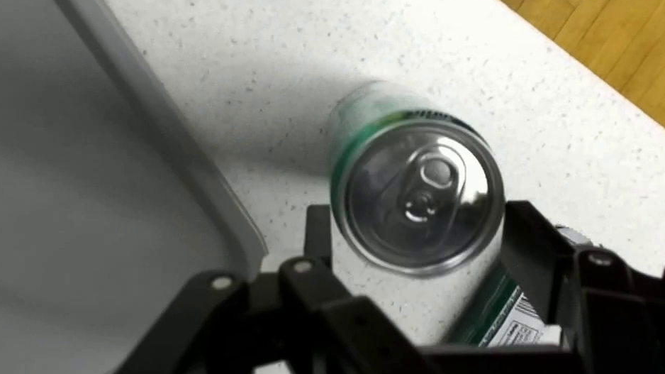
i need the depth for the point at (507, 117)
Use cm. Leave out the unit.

27.7

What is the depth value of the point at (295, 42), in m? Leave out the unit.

0.243

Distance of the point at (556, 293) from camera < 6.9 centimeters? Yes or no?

no

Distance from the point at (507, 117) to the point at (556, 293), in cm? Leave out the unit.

15.9

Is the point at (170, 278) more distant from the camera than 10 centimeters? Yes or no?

yes

